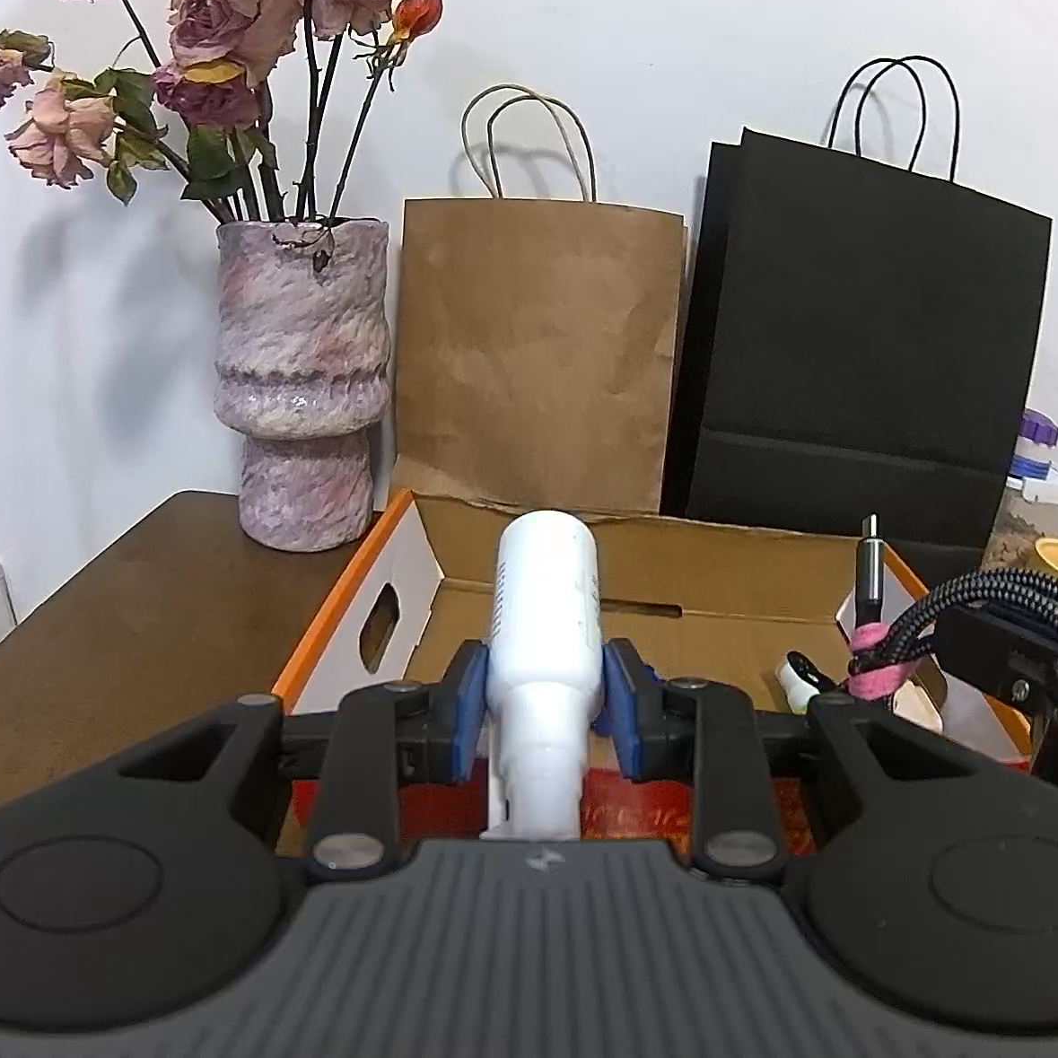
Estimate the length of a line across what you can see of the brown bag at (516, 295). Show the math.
Real size: about 20.6 cm
Opposite edges: (400, 288), (677, 305)
Size in pixels = sqrt((677 - 400)^2 + (305 - 288)^2) = 278 px
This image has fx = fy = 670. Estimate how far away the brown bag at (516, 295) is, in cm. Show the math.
Depth = focal length * real size / size in pixels = 670 * 20.6 / 278 = 49.6 cm
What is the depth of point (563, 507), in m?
0.493
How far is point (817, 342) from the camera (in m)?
0.411
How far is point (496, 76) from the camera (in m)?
0.454
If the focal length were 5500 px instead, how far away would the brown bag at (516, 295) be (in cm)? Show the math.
Depth = focal length * real size / size in pixels = 5500 * 20.6 / 278 = 407.6 cm
